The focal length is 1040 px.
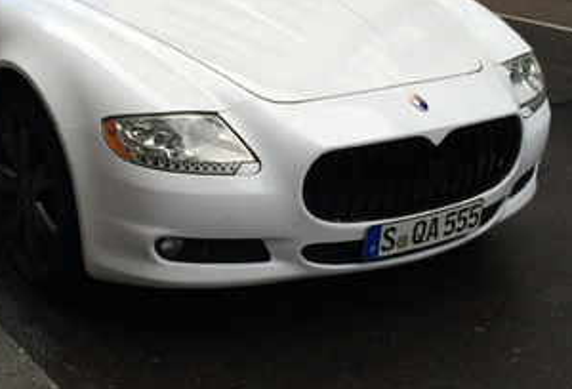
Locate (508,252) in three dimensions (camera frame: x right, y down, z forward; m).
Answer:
(0.86, 0.22, 4.17)

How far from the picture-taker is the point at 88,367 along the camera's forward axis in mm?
3212

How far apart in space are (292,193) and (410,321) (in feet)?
2.60

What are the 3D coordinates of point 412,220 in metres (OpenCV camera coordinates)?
(0.39, 0.08, 3.29)

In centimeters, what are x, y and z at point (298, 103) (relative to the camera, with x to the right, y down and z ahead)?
(4, -27, 313)

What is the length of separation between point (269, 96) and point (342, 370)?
88 centimetres

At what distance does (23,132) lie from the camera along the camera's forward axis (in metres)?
3.48

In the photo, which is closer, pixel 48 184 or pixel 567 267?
pixel 48 184

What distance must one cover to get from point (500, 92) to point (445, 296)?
759 millimetres

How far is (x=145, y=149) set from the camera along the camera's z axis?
10.0 ft

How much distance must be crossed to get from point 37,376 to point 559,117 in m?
3.81

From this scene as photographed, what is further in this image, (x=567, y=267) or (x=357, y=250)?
(x=567, y=267)

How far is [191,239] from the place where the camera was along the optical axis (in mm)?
3127

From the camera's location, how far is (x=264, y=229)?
3.09 meters

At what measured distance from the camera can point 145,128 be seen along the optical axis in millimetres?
3061

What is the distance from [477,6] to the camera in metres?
4.26

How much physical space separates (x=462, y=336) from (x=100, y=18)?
1.60 meters

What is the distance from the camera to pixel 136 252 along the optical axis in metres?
3.15

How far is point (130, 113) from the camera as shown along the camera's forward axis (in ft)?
10.0

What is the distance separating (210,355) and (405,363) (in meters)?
0.61
